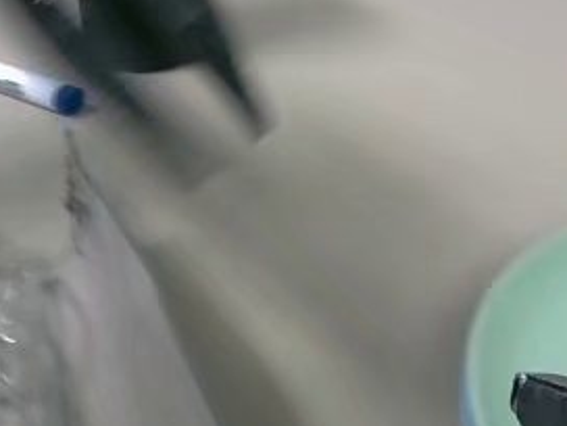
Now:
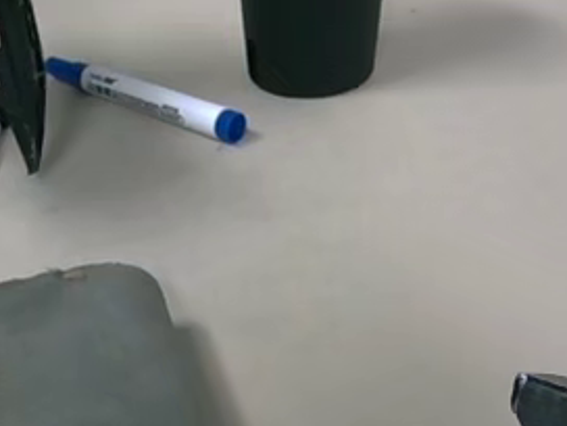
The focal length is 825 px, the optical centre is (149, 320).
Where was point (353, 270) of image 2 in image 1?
[168, 225]
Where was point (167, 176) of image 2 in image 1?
[8, 146]
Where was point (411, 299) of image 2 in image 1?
[216, 249]
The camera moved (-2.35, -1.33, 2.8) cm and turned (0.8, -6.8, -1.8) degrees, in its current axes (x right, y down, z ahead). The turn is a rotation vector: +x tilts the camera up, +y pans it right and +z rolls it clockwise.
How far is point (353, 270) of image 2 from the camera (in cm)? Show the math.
In image 1: (168, 225)
Lens distortion: small
Without the rotation = (168, 225) rotated by (-0.8, 6.8, 1.8) degrees = (269, 238)
Disparity in x = 269 - 353 = -84 px
Pixels from centre = 269 - 149 = 120 px
Depth = (focal length * move right - pixels from centre * move ahead) / disparity = (825 * (-2.35) - 120 * 2.8) / (-84) = (-1938.75 - 336) / (-84) = -2274.75 / (-84) = 27.1 cm
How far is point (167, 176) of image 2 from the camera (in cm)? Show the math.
In image 1: (8, 146)
Lens distortion: small
Without the rotation = (8, 146) rotated by (-0.8, 6.8, 1.8) degrees = (113, 157)
Disparity in x = 113 - 167 = -54 px
Pixels from centre = 113 - 149 = -36 px
Depth = (focal length * move right - pixels from centre * move ahead) / disparity = (825 * (-2.35) - (-36) * 2.8) / (-54) = (-1938.75 - (-100.8)) / (-54) = -1837.95 / (-54) = 34.0 cm
